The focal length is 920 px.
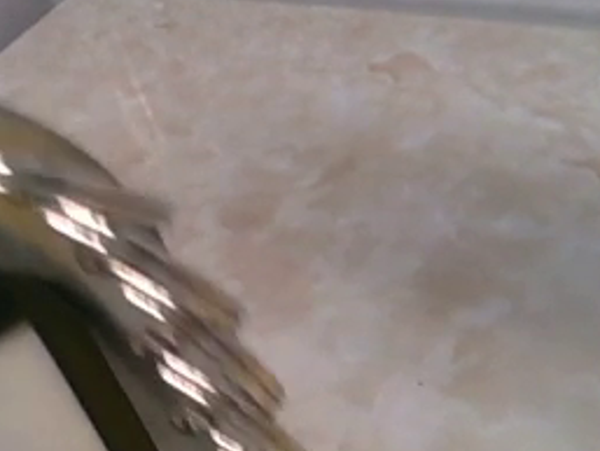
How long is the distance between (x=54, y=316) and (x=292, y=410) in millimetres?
348

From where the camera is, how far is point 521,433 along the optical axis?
373 mm

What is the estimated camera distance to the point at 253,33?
0.673 meters

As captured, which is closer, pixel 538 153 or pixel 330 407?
pixel 330 407

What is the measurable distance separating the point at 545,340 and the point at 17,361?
363 mm

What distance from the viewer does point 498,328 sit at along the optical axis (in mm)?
416

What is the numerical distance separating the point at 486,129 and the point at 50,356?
1.554 ft

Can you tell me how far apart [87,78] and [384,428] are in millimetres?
413

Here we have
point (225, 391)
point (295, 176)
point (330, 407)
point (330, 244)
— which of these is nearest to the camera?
point (225, 391)

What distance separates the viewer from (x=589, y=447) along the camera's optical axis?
0.362m

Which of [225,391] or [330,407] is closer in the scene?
[225,391]

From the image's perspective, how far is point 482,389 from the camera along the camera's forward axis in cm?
39.4

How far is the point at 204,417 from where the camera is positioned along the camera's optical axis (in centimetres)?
7.7

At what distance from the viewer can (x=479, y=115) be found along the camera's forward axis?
1.750 feet

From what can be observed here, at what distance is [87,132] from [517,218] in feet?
1.021

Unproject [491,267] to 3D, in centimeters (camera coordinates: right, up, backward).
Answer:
(8.8, -2.1, -44.5)

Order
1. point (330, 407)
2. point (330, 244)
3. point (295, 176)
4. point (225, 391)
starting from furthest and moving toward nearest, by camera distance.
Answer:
1. point (295, 176)
2. point (330, 244)
3. point (330, 407)
4. point (225, 391)

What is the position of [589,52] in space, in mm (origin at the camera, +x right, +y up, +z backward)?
(162, 97, -551)

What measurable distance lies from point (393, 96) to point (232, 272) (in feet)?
0.520

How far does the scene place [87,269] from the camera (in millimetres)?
70

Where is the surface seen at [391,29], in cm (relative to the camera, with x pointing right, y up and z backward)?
(5.8, 12.8, -62.7)

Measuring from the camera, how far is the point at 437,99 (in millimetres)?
555

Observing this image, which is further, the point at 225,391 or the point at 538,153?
the point at 538,153
